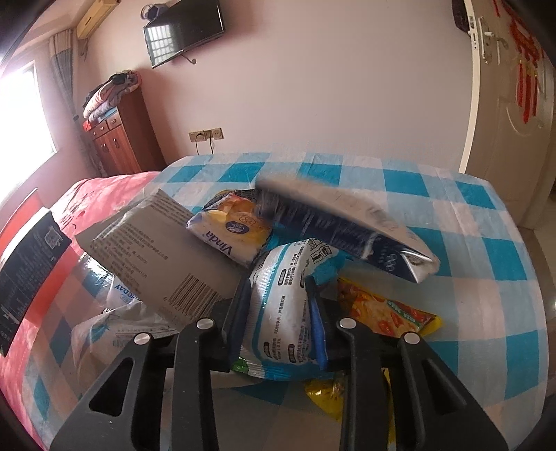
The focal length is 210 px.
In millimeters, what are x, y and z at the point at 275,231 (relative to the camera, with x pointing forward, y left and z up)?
(158, 4, -2)

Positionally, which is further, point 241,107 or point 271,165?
point 241,107

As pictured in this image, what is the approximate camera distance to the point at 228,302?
0.306ft

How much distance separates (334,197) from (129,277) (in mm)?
152

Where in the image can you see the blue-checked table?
(469, 243)

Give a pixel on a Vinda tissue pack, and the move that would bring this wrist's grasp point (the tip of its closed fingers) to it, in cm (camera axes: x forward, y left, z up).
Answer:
(233, 229), offset (2.0, 3.4, 3.7)

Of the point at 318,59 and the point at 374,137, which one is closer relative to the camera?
the point at 318,59

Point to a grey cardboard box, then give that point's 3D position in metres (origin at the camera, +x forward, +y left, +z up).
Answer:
(156, 257), at (0.125, 0.082, -0.018)

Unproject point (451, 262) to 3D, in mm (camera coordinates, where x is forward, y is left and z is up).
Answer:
(141, -149, -28)

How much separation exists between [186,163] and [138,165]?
5.654 ft

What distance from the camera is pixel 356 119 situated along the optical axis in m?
1.065

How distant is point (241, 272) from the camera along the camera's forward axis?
0.144 m

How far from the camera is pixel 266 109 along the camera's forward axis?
47.92 inches

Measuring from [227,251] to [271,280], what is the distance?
4.8cm

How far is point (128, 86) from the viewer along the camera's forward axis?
3.808 ft

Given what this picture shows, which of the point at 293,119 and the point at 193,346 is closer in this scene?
the point at 193,346

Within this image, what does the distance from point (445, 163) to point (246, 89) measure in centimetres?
134.5

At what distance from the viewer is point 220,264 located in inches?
5.61

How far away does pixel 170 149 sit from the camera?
174.6cm

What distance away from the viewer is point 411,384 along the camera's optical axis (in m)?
0.042

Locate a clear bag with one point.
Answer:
[118,326]

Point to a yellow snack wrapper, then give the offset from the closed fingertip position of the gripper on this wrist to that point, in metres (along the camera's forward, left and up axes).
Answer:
(389,312), offset (-0.028, -0.060, -0.010)
